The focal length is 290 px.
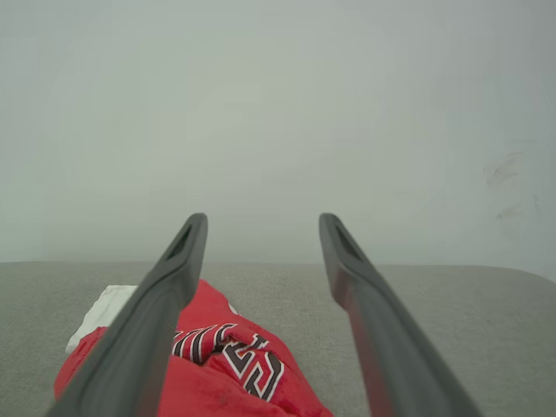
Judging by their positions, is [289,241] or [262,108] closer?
[262,108]

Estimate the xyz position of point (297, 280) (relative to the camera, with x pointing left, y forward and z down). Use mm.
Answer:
(-28, 419, 105)

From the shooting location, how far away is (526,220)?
581mm

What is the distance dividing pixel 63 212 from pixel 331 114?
2.225 ft

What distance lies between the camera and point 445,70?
51.0cm

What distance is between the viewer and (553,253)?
59.9 cm

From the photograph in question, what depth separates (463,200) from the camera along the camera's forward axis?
579 millimetres

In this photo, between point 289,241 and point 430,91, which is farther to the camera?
point 289,241

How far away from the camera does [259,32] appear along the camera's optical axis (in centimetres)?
51.3

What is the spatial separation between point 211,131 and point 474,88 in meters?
0.495

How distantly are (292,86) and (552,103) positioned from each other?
0.469m

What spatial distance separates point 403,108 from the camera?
0.534 meters

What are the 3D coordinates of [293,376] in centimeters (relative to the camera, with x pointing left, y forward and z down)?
(-1.2, 21.3, 12.7)

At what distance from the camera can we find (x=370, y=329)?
0.224 feet

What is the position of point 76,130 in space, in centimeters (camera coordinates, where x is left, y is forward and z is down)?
(45.2, 59.8, -17.5)

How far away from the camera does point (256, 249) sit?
65.1 centimetres

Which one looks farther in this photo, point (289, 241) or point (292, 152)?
point (289, 241)

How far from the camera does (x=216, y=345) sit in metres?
0.232

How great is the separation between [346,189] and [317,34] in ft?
0.966

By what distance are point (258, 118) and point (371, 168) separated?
24.7 centimetres
